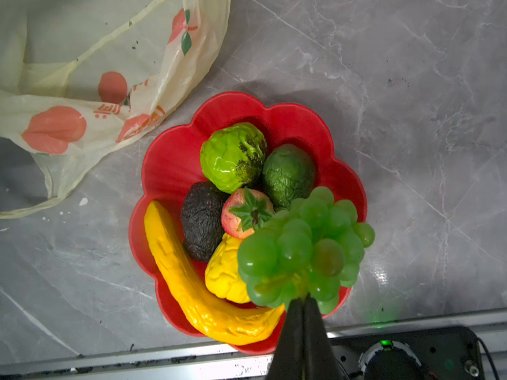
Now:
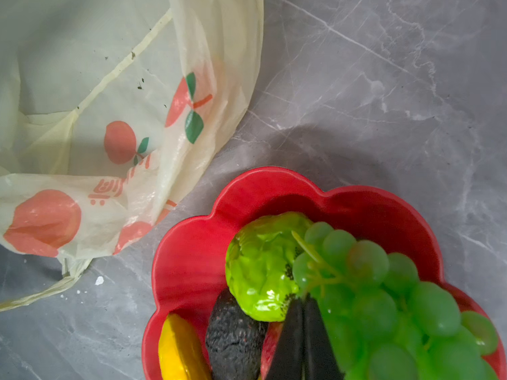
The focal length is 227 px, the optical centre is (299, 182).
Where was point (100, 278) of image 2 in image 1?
[84, 199]
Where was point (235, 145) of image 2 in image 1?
[209, 92]
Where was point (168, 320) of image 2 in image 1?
[152, 203]
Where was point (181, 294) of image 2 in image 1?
[162, 190]
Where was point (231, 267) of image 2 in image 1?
[204, 149]
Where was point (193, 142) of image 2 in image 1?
[184, 53]
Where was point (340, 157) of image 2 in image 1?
[283, 101]
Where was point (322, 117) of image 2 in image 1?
[272, 74]
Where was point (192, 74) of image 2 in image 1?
[188, 10]
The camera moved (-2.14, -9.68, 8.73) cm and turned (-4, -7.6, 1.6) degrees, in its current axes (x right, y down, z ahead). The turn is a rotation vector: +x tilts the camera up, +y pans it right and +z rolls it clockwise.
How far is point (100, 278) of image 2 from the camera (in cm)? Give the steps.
Same point in image 1: (84, 199)
Lens distortion: small, but non-square pixels can throw off triangulation
Depth by eye ≈ 26.1 cm
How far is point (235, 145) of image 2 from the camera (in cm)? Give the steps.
Same point in image 1: (209, 92)
Lens distortion: small, but non-square pixels can throw off triangulation
Depth by eye ≈ 21.7 cm
